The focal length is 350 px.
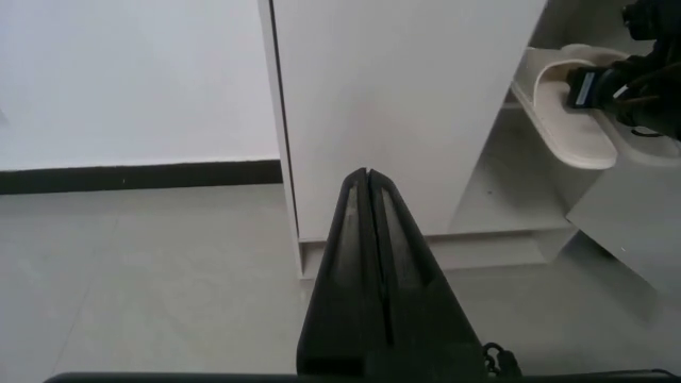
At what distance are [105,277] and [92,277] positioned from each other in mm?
20

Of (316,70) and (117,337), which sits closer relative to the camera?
(316,70)

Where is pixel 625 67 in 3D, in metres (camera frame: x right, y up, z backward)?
(0.225, 0.099, -0.267)

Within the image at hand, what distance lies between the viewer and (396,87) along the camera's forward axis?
272mm

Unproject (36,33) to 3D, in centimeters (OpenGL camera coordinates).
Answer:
(-36.3, 19.4, -41.9)

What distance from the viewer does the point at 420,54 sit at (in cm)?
25.4

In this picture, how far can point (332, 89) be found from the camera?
0.27 meters

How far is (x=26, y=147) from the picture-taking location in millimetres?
528

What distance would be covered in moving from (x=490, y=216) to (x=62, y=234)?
2.116ft

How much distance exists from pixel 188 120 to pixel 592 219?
56.5cm

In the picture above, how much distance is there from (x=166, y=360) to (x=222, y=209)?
235 mm

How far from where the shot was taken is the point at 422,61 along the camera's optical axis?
25.8cm

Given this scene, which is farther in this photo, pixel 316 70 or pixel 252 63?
pixel 252 63

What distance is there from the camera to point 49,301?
48.5 cm

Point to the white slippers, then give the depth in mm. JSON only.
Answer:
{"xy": [563, 117], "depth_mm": 302}

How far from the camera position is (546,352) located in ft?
1.51

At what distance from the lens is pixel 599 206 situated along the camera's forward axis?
412 millimetres
